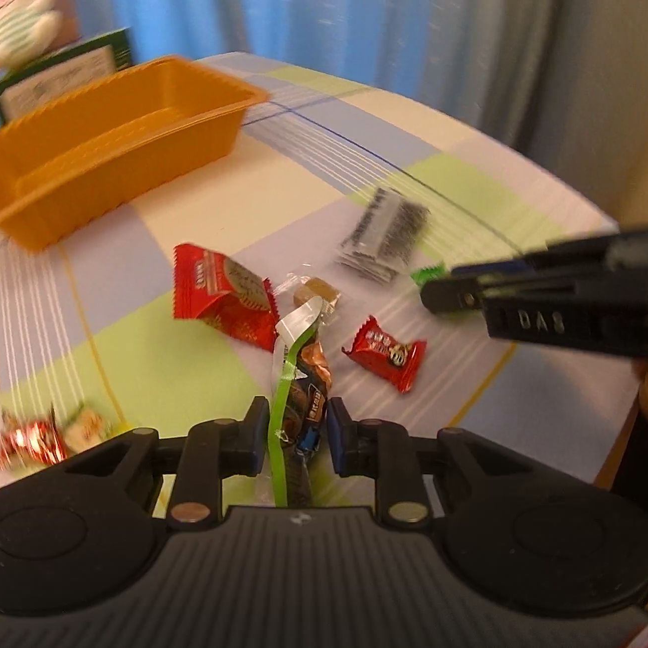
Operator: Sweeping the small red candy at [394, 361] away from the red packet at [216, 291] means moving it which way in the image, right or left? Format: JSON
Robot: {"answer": "right"}
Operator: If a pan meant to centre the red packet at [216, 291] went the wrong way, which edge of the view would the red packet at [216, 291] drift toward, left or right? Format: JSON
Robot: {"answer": "left"}
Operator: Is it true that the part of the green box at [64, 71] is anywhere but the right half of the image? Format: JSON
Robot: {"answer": "yes"}
